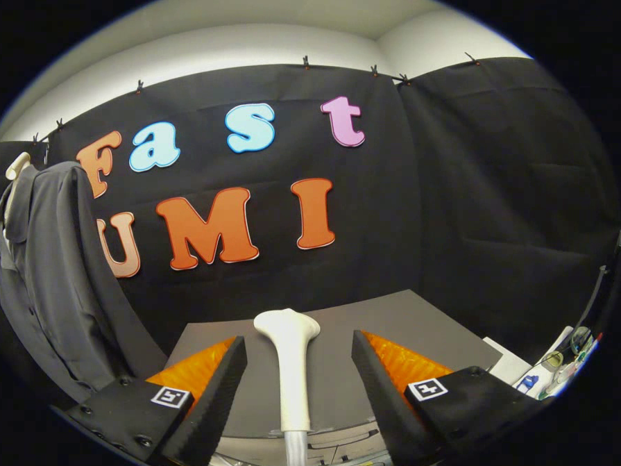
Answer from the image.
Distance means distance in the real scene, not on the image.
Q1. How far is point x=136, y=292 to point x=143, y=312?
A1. roughly 4.6 inches

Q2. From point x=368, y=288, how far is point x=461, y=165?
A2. roughly 32.7 inches

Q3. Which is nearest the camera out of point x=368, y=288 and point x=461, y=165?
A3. point x=461, y=165

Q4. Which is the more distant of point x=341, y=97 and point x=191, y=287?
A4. point x=341, y=97

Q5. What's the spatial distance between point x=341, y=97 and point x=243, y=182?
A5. roughly 26.2 inches

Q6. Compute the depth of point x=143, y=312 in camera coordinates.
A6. roughly 27.3 inches

